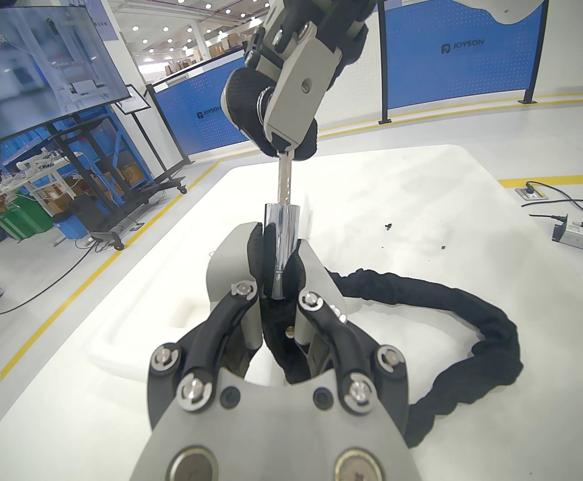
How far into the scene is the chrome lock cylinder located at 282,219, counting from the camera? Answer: ~12 cm
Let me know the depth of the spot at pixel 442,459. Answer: ~13 cm
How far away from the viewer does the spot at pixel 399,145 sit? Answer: ~196 cm
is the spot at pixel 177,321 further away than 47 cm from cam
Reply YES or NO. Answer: NO
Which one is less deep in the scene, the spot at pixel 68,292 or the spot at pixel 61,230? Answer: the spot at pixel 68,292
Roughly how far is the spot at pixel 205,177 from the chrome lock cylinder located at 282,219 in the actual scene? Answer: ~286 cm
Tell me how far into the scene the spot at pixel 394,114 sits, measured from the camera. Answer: ~240 cm
